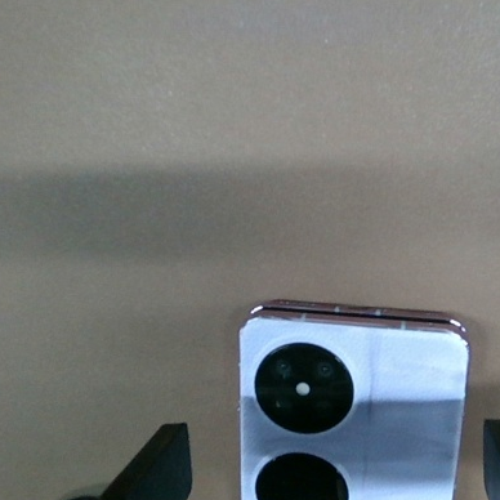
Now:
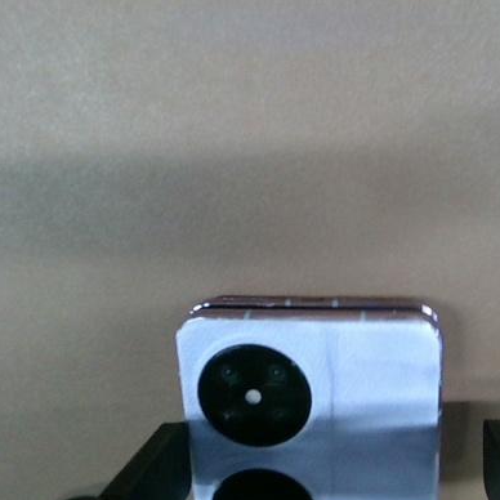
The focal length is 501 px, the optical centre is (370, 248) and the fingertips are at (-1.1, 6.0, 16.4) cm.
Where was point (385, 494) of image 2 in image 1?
[411, 482]
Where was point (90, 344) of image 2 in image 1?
[158, 336]
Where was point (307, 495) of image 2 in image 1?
[341, 479]
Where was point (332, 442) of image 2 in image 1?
[367, 433]
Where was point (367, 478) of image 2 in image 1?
[396, 467]
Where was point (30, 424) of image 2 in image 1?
[96, 402]
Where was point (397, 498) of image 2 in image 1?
[421, 486]
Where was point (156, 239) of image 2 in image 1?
[223, 247]
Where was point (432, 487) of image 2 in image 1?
[451, 478]
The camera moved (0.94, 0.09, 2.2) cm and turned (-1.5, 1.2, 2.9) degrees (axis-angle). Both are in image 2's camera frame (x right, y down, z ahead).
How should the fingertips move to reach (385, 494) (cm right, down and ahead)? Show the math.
Same point in image 1: (411, 482)
Lens distortion: small
Without the rotation = (411, 482) rotated by (1.5, -1.2, -2.9) degrees = (411, 464)
Parallax in y = 464 - 494 = -30 px
Pixels from centre = 464 - 248 = 216 px
Depth = (focal length * move down - pixels from centre * move ahead) / parallax = (501 * 0.09 - 216 * 2.2) / (-30) = (45.09 - 475.2) / (-30) = -430.11 / (-30) = 14.3 cm
Right of the camera = (x - centre x) * depth / focal length = (385 - 370) * 14.3 / 501 = 0.4 cm
Down from the camera = (y - centre y) * depth / focal length = (494 - 248) * 14.3 / 501 = 7.0 cm
Offset = (right, down, depth) - fingertips = (0.4, 7.0, 14.3) - (-1.1, 6.0, 16.4) = (1.5, 1.0, -2.1) cm
Between the fingers? yes
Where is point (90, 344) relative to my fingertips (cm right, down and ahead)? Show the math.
Same point in image 1: (158, 336)
Lens distortion: small
Without the rotation = (158, 336) rotated by (1.5, -1.2, -2.9) degrees = (151, 334)
Parallax in x = 151 - 90 = 61 px
Pixels from centre = 151 - 370 = -219 px
Depth = (focal length * move right - pixels from centre * move ahead) / parallax = (501 * 0.94 - (-219) * 2.2) / 61 = (470.94 - (-481.8)) / 61 = 952.74 / 61 = 15.6 cm
Right of the camera = (x - centre x) * depth / focal length = (90 - 370) * 15.6 / 501 = -8.7 cm
Down from the camera = (y - centre y) * depth / focal length = (344 - 248) * 15.6 / 501 = 3.0 cm
Offset = (right, down, depth) - fingertips = (-8.7, 3.0, 15.6) - (-1.1, 6.0, 16.4) = (-7.6, -3.0, -0.8) cm
Between the fingers? no
